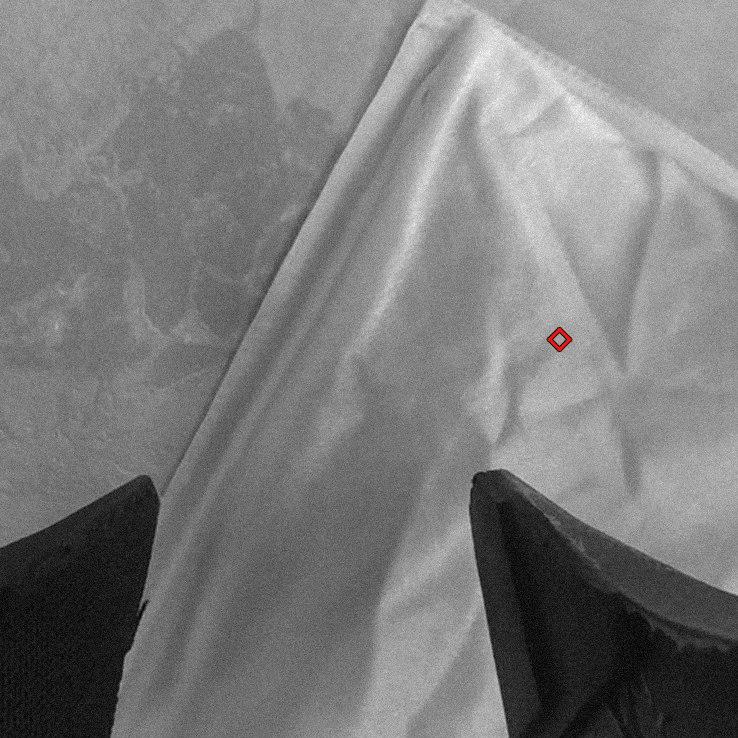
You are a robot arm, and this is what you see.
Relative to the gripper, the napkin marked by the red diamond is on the right.
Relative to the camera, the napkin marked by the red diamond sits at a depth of 19.3 cm.
